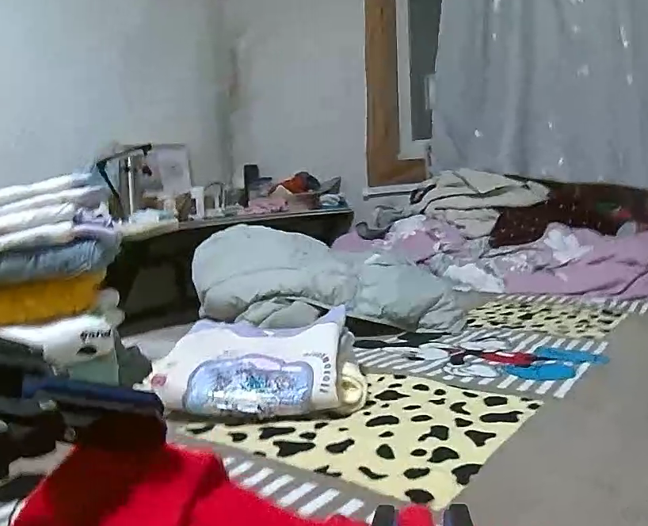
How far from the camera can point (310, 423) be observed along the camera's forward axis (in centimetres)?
57.3

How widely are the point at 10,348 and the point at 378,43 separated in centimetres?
209.0

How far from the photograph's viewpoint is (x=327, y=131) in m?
2.276

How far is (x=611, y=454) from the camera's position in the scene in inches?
17.28

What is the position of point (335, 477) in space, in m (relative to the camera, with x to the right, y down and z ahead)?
(0.007, 0.169, 0.448)

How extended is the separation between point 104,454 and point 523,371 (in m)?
0.603

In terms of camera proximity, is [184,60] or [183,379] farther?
[184,60]

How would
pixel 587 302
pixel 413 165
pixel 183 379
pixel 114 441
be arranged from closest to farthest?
1. pixel 114 441
2. pixel 183 379
3. pixel 587 302
4. pixel 413 165

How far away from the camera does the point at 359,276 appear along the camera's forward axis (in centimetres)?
101.6

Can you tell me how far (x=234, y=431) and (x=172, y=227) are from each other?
1059mm

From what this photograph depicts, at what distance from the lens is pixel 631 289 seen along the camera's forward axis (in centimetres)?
117.3

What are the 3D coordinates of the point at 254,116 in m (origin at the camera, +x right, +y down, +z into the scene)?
(-0.309, -0.640, 2.502)

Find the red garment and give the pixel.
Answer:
[127, 516]

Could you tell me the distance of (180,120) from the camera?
2.377 meters

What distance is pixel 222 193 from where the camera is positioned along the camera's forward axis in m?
2.316

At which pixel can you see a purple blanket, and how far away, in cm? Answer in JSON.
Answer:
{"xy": [626, 264], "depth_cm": 121.5}

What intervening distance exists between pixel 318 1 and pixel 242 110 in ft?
1.909

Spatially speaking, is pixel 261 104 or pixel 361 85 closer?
pixel 361 85

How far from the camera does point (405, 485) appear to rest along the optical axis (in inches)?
16.73
